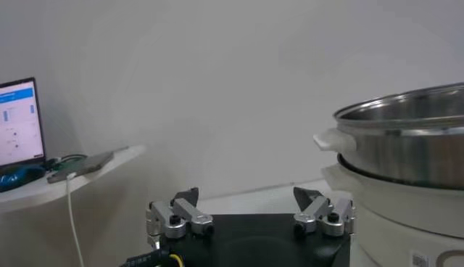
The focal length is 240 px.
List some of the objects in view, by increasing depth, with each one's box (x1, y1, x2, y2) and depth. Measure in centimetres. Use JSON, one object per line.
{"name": "stainless steel steamer pot", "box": [314, 83, 464, 189], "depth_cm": 24.4}
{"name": "white electric cooker", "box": [314, 83, 464, 267], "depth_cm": 26.2}
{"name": "blue object", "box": [0, 165, 46, 192], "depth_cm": 41.7}
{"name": "gray flat device", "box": [47, 152, 114, 184], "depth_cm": 43.6}
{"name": "laptop", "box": [0, 78, 46, 170], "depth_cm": 66.5}

